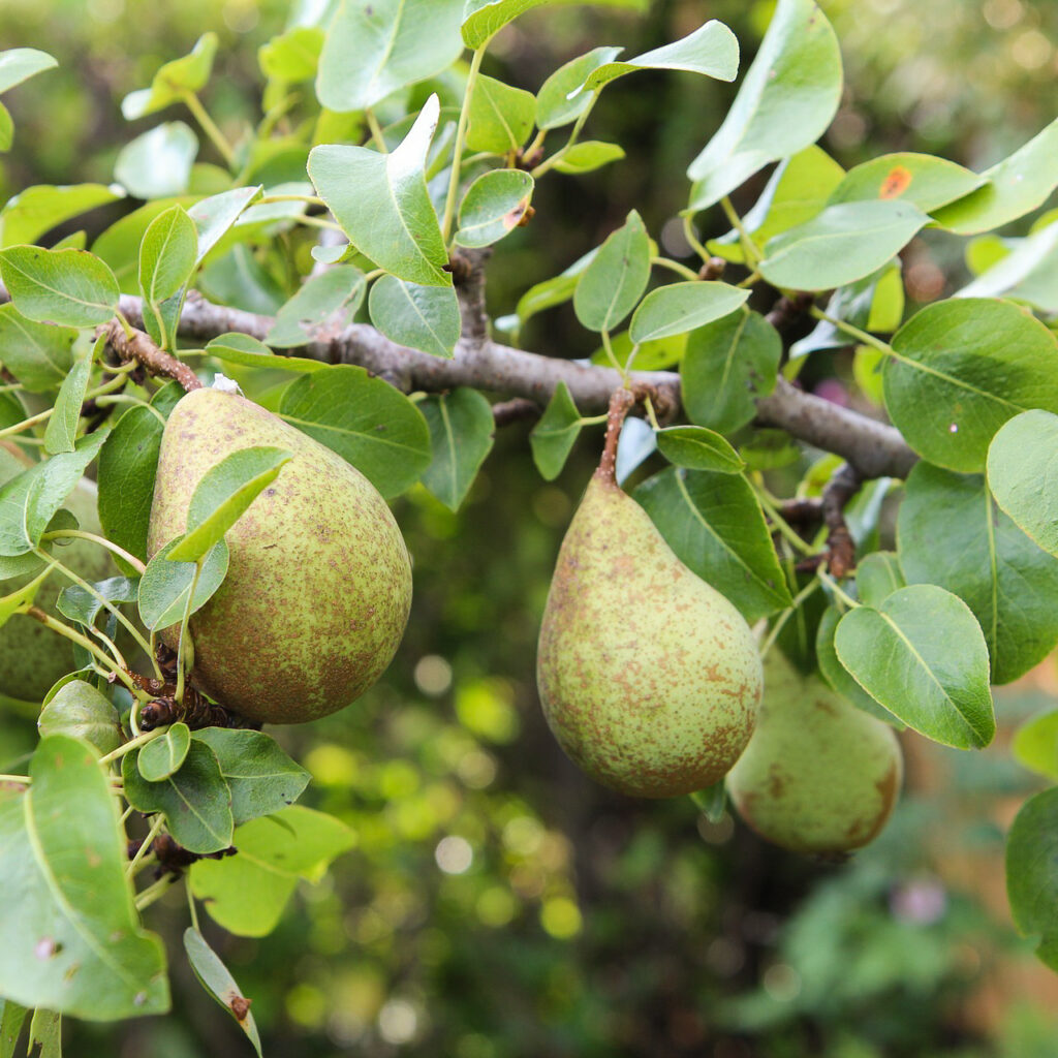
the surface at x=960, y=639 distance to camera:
46 cm
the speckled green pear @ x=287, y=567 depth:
43 cm
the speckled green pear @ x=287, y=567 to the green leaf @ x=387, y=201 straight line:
10 cm
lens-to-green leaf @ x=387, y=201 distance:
43 cm
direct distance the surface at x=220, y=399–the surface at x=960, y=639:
23 cm
